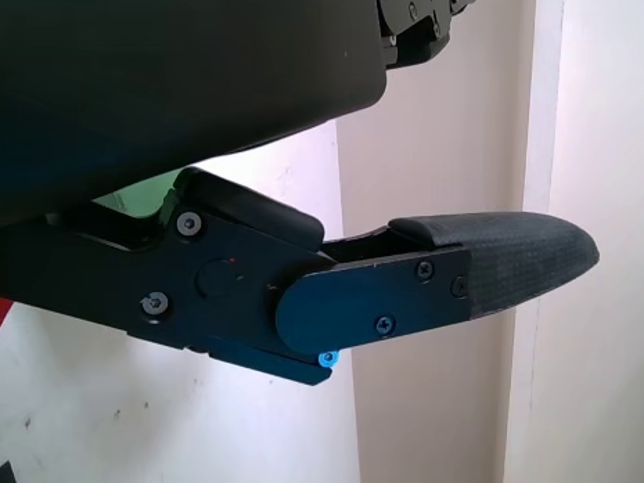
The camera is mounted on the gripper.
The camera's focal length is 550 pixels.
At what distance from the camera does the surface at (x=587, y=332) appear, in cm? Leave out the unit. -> 67.3
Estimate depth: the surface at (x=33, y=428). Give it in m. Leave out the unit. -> 0.198
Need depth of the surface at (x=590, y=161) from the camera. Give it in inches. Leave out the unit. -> 23.1
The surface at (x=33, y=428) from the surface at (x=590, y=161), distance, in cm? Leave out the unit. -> 57.9
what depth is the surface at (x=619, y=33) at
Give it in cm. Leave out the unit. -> 53.1
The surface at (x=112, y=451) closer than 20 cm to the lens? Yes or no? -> No.
